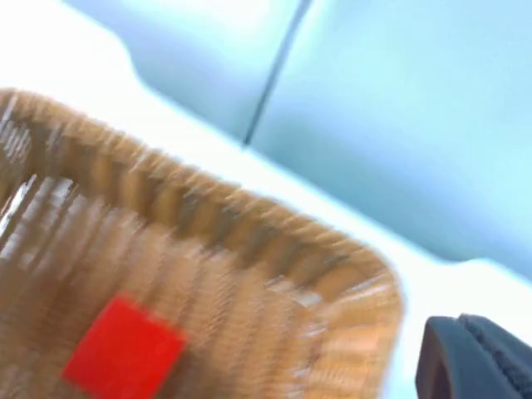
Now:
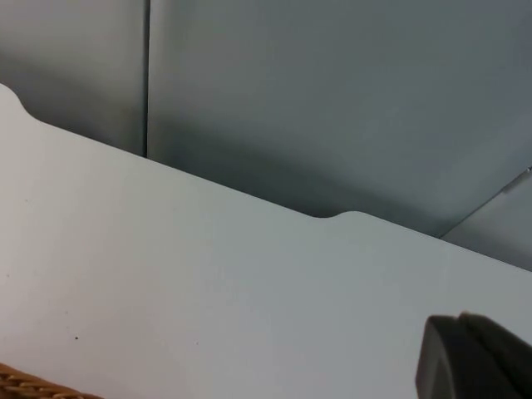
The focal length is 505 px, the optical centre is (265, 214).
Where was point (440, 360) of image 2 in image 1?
on the gripper
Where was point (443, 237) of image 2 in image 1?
out of view
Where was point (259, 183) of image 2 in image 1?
[365, 203]
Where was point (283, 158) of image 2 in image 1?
[406, 180]
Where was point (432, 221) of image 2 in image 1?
out of view
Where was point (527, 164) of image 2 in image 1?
out of view
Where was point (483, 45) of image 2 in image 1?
out of view
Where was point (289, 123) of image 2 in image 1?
[432, 141]
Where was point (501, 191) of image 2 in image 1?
out of view
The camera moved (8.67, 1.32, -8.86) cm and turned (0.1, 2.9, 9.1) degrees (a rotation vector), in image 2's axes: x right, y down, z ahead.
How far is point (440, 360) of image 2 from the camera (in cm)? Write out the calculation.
In image 1: it moves with the camera, so can't triangulate
Depth: about 10.5 cm
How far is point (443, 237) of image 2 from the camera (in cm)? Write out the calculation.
In image 1: out of view, so can't triangulate
Depth: about 65.7 cm
